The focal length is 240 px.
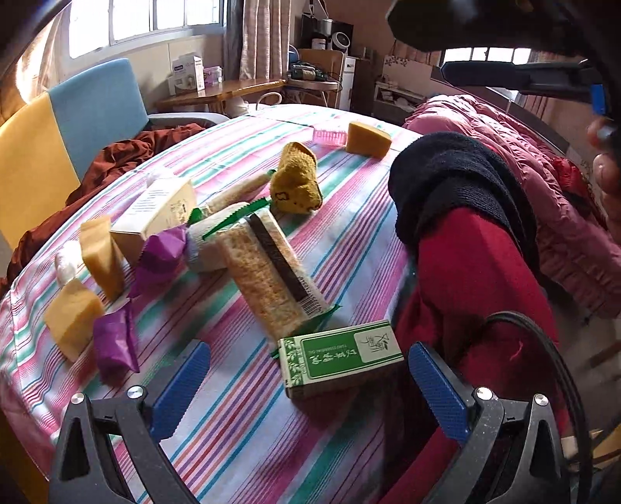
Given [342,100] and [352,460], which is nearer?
[352,460]

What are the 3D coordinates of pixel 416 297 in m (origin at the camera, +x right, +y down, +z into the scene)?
(0.092, 0.023, 0.190)

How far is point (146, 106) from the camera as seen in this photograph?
0.81 m

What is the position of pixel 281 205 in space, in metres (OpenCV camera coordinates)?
(-0.030, -0.071, 0.249)

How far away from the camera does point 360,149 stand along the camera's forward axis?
38.0cm

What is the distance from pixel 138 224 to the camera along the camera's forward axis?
0.18 meters

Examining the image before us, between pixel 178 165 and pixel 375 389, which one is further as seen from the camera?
pixel 178 165

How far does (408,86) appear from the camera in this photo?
1824 millimetres

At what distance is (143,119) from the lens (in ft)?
2.13

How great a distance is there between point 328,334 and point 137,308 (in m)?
0.18

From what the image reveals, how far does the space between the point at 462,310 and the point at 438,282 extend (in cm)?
2.7

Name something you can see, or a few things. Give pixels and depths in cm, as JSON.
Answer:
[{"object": "green box", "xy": [340, 356], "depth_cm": 13.0}, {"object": "cream box", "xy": [159, 215], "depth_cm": 19.1}, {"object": "long cracker pack", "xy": [268, 271], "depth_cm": 16.6}, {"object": "striped tablecloth", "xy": [349, 240], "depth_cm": 23.9}]

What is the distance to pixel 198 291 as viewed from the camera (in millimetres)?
194

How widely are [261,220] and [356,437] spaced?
17.2cm

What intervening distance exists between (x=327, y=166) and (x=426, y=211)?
23.8 centimetres

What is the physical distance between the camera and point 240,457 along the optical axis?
113mm

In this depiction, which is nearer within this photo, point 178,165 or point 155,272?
point 155,272

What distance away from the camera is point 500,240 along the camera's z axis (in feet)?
0.33
